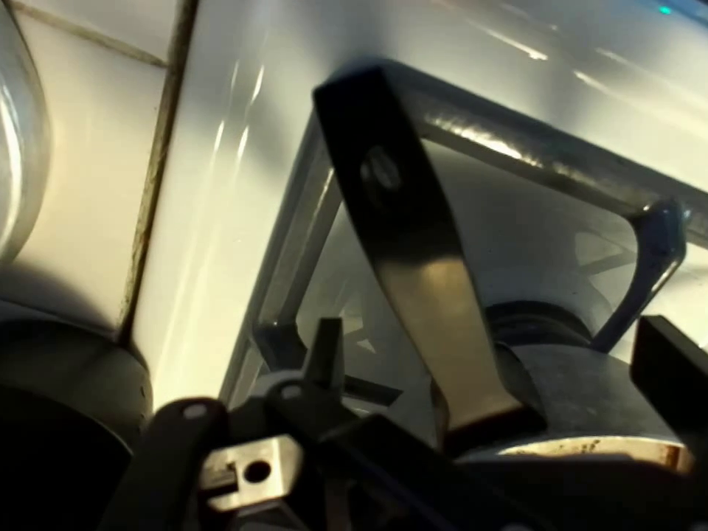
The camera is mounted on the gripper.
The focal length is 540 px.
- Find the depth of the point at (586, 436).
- From the lens, the point at (586, 436) is about 15.2 cm away.
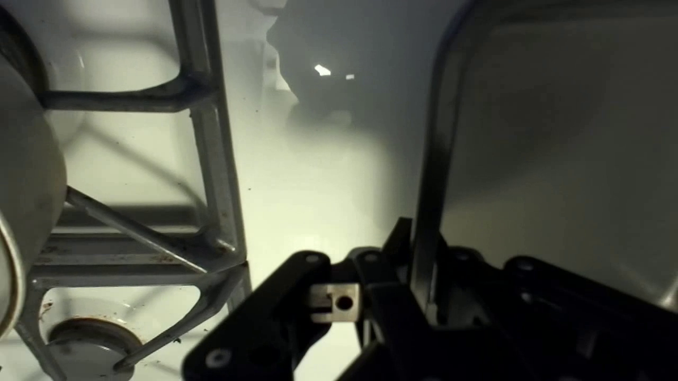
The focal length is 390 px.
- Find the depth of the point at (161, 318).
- From the lens, the point at (161, 318) is about 30.7 cm away.
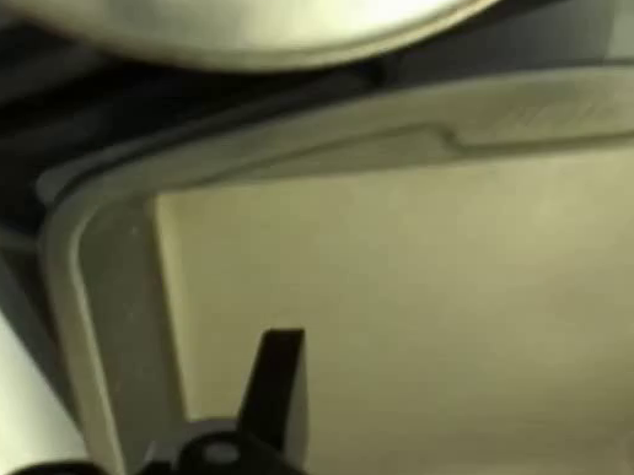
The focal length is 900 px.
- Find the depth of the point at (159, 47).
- From the lens, the point at (159, 47) is about 14.8 cm away.
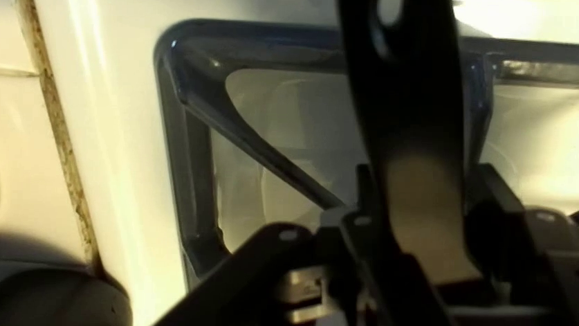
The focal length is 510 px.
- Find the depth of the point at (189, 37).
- From the lens, the point at (189, 37) is about 19.8 cm away.
